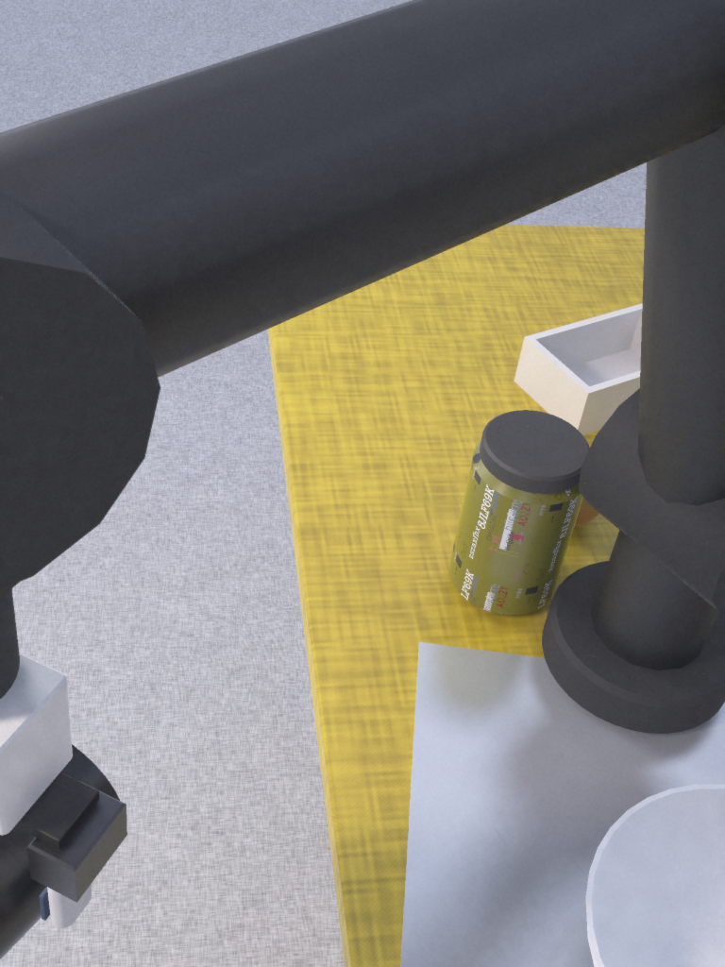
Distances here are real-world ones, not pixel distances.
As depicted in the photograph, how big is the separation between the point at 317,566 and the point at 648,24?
53.2 centimetres

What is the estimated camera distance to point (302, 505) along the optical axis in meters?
0.89

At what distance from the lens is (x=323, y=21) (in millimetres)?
3927

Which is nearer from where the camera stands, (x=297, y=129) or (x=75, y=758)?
(x=297, y=129)

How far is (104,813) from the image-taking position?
411mm

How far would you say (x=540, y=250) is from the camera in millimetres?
1221

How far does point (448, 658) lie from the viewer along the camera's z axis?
785 mm

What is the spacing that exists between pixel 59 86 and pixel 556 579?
2972 mm

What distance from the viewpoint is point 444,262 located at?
118.2 centimetres

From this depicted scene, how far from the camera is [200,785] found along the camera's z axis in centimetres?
165.0

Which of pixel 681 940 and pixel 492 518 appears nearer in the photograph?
pixel 681 940

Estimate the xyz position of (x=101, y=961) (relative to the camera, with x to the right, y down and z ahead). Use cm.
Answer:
(-32.9, 60.3, 144.6)

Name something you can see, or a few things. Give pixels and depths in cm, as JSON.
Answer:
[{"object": "jar", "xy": [517, 512], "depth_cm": 75.2}]

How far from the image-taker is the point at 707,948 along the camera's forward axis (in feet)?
2.11

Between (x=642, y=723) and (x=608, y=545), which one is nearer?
(x=642, y=723)

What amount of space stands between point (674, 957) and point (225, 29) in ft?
12.00

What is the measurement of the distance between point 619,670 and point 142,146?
21.42 inches

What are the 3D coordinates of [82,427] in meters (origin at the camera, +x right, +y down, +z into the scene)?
(-0.070, -0.014, 0.288)
